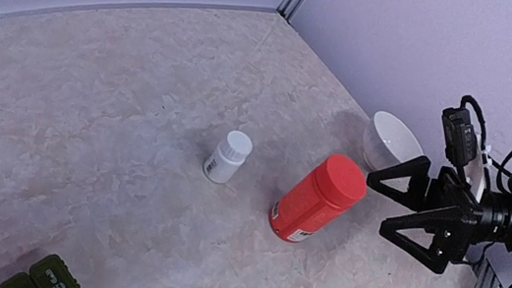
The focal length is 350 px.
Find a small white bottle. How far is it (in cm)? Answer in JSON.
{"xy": [233, 148], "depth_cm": 34.5}
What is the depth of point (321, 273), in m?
0.38
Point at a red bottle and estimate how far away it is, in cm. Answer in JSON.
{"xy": [333, 187], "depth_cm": 30.9}
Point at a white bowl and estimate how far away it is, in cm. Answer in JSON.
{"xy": [394, 134], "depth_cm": 55.4}
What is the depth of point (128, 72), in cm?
41.6
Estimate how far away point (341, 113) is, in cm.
59.9
